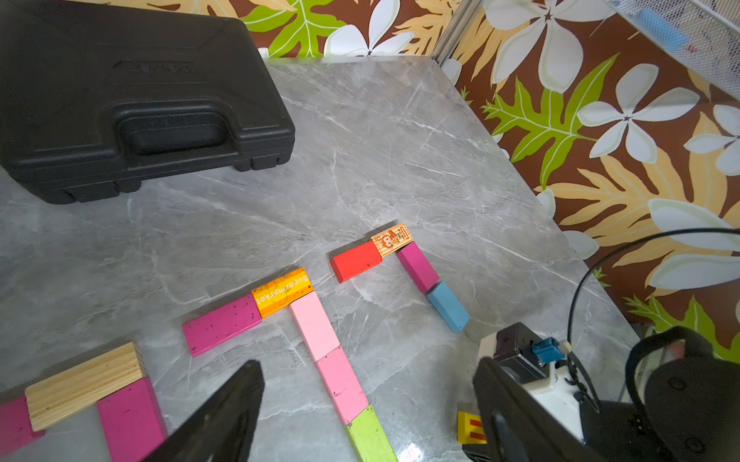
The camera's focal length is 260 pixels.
Input: Is the spot at pixel x=455, y=438 in excess of 500 millimeters from the lens?
Output: no
Input: If I drew a straight line from the spot at pixel x=530, y=363 to the spot at pixel x=146, y=377, how long would it be, in millimeters? A rough figure will do. Reply in plain English.
Output: Looks like 306 millimeters.
Input: Could you estimate how far the spot at pixel x=530, y=363 is from the camera, in millimeters? A rough figure will do. Reply in plain English.
Output: 204 millimeters or so.
Input: Tell me the distance between the spot at pixel x=241, y=200 and the spot at pixel x=121, y=185. In millimeters, please. A rough figure will do. Reply in plain English.
Output: I get 105 millimeters.
Input: how far between the spot at pixel x=596, y=98 and the spot at pixel x=399, y=363
In millimeters, please. A rough figure will do. Reply in plain English.
Output: Around 568 millimeters.
